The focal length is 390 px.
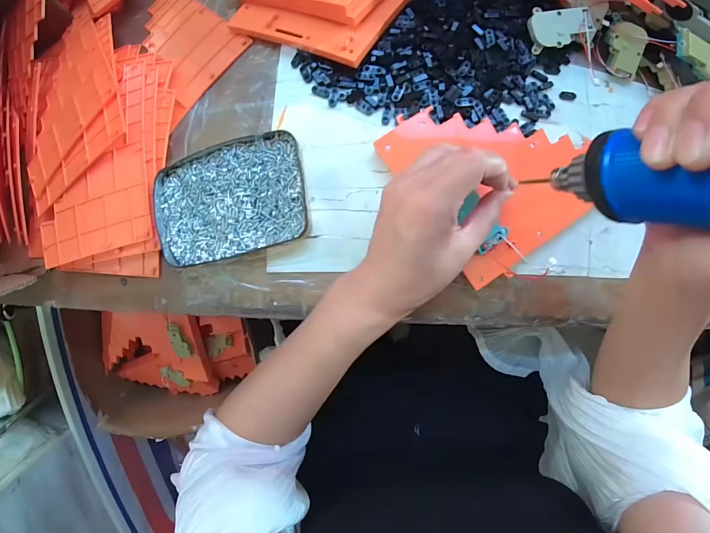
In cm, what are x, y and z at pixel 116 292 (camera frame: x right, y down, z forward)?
(-24.3, 1.9, 33.6)

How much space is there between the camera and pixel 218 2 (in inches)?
11.94

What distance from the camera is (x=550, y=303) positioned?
0.30 metres

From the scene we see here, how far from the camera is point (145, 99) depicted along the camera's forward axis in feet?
0.95

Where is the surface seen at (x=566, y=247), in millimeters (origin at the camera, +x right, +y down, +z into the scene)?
(180, -20, 297)

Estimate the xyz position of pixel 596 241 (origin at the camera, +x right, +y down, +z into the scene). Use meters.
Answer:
(0.211, -0.027, 0.294)

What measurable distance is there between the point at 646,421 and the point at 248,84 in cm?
41.7

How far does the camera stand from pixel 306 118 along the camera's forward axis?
1.009 ft

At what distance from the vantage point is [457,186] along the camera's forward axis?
19.9cm

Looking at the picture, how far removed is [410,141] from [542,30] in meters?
0.16

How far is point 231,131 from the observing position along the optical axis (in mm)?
314

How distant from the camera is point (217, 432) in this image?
0.28 meters

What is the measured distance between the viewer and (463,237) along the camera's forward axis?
228 millimetres

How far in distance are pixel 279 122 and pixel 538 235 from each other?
9.15 inches

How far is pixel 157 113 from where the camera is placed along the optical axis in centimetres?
29.7
